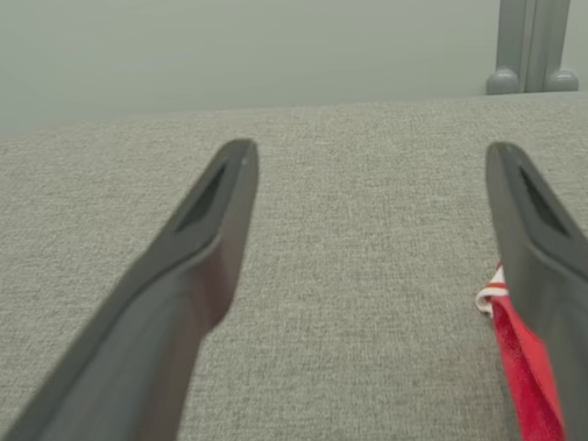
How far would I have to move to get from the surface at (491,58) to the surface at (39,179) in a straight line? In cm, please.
approx. 52.3 centimeters
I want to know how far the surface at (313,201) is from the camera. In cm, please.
approx. 28.9 centimeters
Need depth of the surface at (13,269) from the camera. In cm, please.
approx. 28.6 centimeters
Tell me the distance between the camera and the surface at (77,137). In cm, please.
approx. 39.1 centimeters
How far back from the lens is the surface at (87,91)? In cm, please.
approx. 73.2 centimeters
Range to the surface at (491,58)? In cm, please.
approx. 65.3 centimeters
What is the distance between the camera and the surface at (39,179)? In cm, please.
approx. 35.2 centimeters
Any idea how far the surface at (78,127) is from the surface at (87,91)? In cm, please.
approx. 35.7 centimeters
